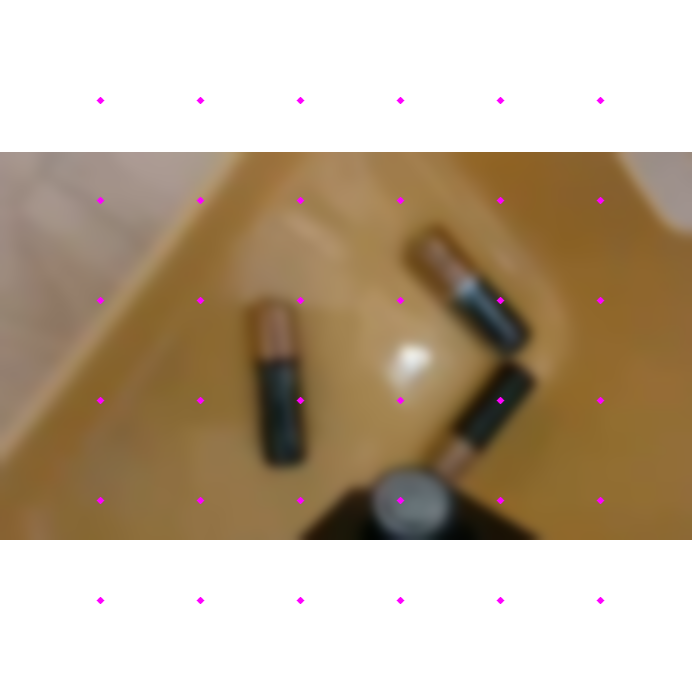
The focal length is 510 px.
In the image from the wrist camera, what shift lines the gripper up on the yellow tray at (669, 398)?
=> 7.5 centimetres right, 1.1 centimetres up
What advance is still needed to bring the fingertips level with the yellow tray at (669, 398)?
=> around 3.7 centimetres
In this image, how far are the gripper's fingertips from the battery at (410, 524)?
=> around 2.8 centimetres
